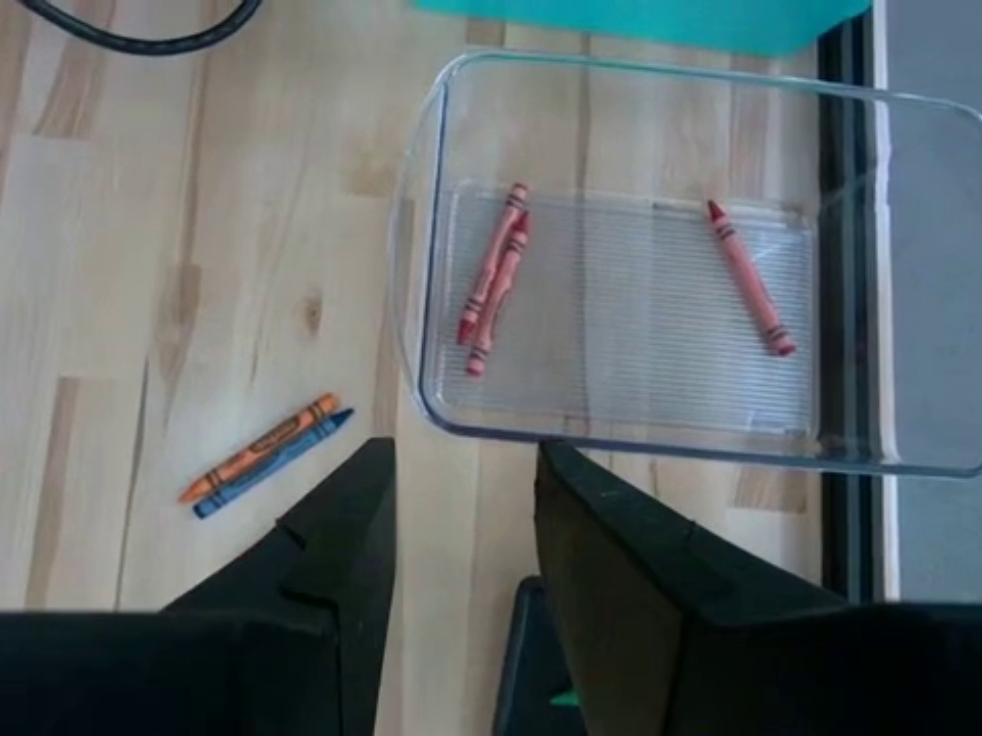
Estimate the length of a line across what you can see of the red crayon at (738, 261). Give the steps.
True span ≈ 9.4 cm
Endpoints: (707, 201), (786, 354)
Apparent span = √((786 − 707)² + (354 − 201)²) = 172 px
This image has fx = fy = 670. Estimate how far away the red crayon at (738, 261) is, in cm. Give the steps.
Distance = focal length × true span / apparent span = 670 × 9.4 / 172 = 36.6 cm
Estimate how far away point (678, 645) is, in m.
0.062
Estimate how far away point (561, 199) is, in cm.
36.5
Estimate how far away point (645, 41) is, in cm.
38.2
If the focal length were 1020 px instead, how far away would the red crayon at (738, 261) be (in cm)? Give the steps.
Distance = focal length × true span / apparent span = 1020 × 9.4 / 172 = 55.7 cm
